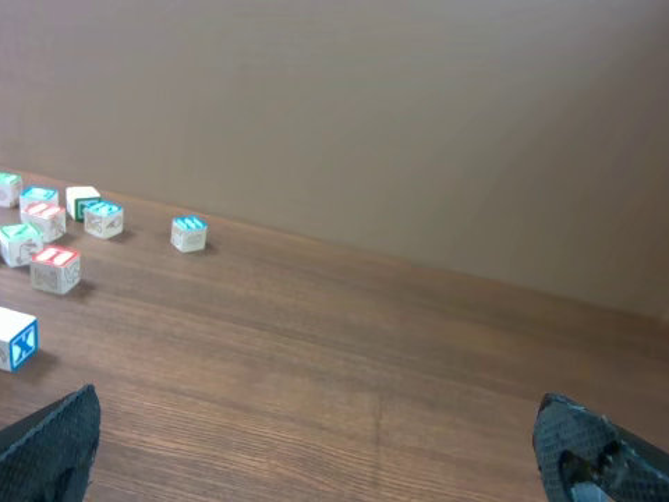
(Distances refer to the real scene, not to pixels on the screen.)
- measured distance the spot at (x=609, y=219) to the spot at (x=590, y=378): 25 cm
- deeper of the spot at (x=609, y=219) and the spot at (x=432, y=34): The spot at (x=609, y=219)
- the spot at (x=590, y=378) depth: 49 cm
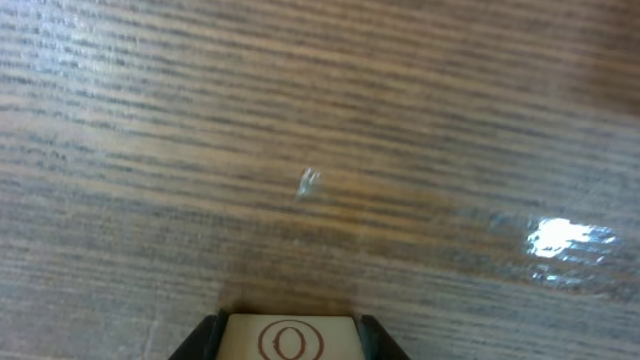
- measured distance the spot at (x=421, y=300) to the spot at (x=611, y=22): 8 cm
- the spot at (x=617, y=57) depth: 9 cm
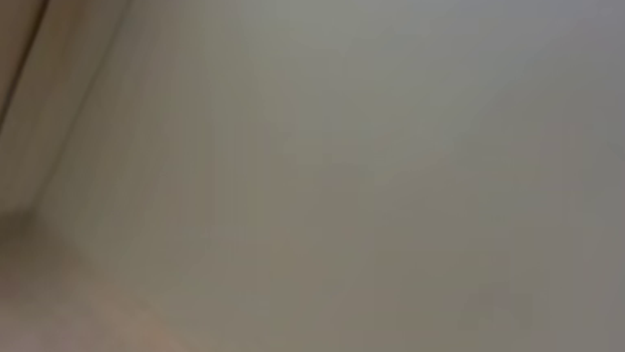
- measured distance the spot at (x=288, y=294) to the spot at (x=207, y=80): 28 cm
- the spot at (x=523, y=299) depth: 55 cm
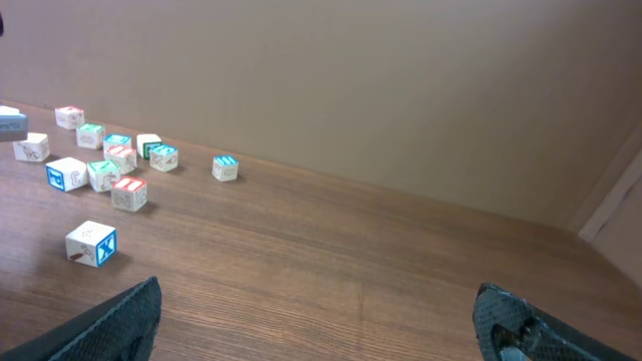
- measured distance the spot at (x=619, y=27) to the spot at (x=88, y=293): 80 cm
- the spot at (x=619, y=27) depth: 52 cm
